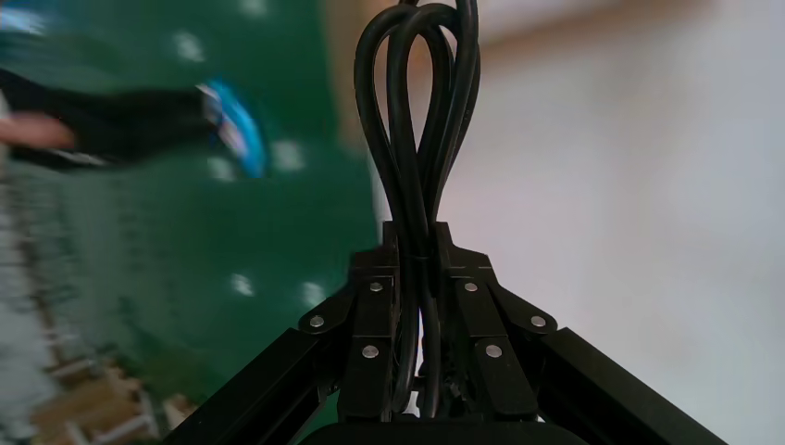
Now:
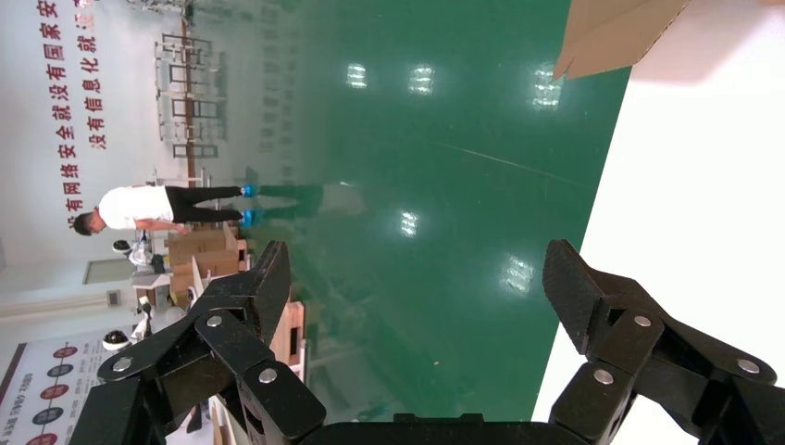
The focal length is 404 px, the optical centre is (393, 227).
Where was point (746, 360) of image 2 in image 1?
on the gripper
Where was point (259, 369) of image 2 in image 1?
on the gripper
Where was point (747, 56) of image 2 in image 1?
hidden
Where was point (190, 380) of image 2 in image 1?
on the gripper
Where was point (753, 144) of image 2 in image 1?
[461, 197]
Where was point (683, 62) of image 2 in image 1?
hidden
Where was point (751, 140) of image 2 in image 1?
[459, 195]
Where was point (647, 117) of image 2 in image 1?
hidden
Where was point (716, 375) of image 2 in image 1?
on the gripper
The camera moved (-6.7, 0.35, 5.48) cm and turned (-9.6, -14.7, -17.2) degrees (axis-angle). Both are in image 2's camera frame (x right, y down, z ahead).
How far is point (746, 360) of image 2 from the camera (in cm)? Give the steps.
Match in image 1: it moves with the camera, so can't triangulate
Depth by eye ≈ 9.1 cm
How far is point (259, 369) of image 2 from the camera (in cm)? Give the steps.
Match in image 1: it moves with the camera, so can't triangulate
Depth by eye ≈ 8.7 cm
